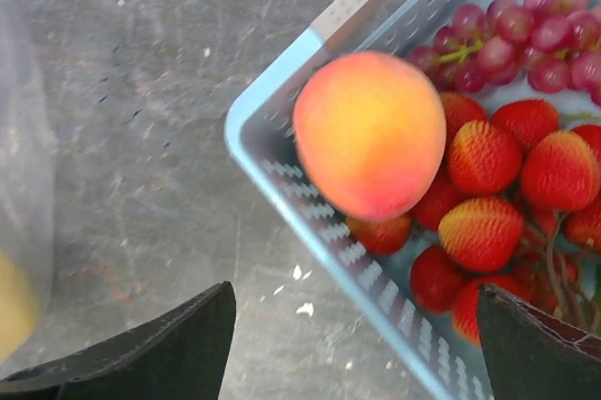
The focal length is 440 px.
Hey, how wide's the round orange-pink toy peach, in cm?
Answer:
About 7 cm.
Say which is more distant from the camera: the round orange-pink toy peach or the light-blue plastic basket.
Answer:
My answer is the light-blue plastic basket.
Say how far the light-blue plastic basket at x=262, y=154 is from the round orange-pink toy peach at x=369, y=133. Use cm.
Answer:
It's about 6 cm.
